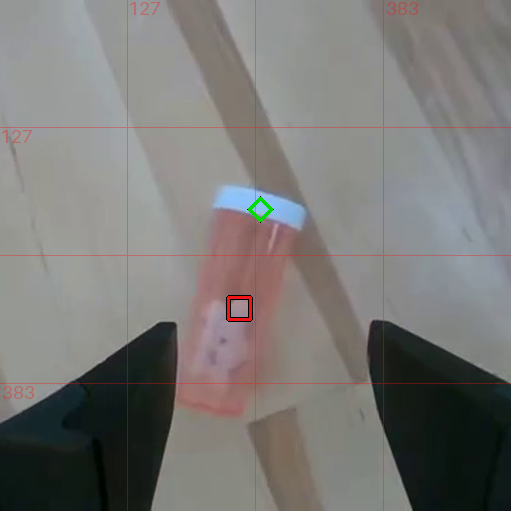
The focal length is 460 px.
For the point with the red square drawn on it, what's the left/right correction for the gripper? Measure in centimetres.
Left 0.7cm.
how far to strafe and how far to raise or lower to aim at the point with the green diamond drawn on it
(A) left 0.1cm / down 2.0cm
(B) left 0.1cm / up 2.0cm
B
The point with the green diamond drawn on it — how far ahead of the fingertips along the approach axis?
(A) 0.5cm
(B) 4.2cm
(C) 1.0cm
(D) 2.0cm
B
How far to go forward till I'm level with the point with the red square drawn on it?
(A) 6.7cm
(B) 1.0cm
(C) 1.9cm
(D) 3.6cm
D
